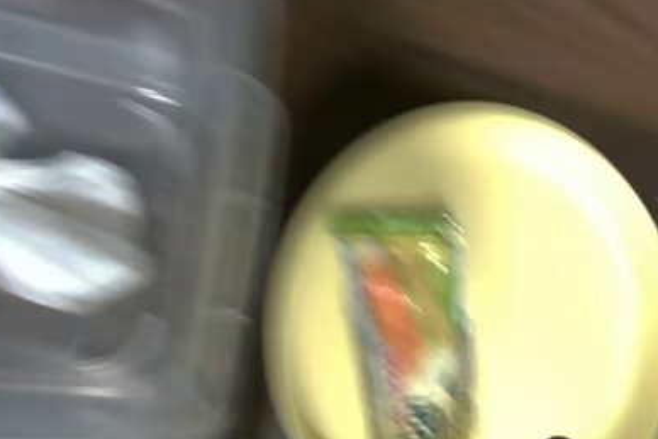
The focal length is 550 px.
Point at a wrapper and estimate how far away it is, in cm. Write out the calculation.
Location: (414, 388)
Edges: (367, 392), (471, 378)
Size in the image = sqrt((471 - 367)**2 + (392 - 378)**2) = 105 px
Physical size ~ 4.4 cm
Distance = focal length * physical size / size in the image = 550 * 4.4 / 105 = 23.0 cm
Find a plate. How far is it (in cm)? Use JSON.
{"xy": [575, 305], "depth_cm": 25.8}
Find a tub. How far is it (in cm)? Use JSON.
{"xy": [51, 424], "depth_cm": 19.4}
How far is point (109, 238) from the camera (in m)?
0.189
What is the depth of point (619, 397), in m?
0.257
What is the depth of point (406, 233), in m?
0.228
